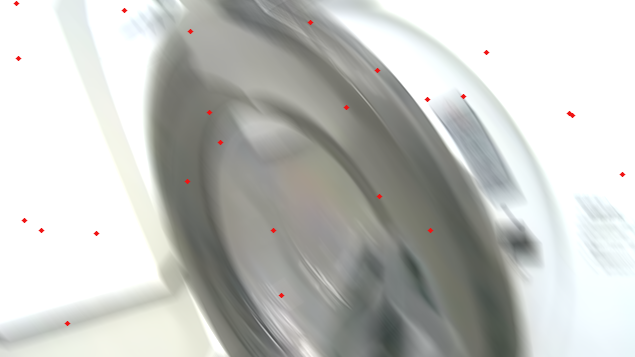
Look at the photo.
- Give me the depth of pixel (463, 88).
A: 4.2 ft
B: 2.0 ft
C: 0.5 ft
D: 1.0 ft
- D
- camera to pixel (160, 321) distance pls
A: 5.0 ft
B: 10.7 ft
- A
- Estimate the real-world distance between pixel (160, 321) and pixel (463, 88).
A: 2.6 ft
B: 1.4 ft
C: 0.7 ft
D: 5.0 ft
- D
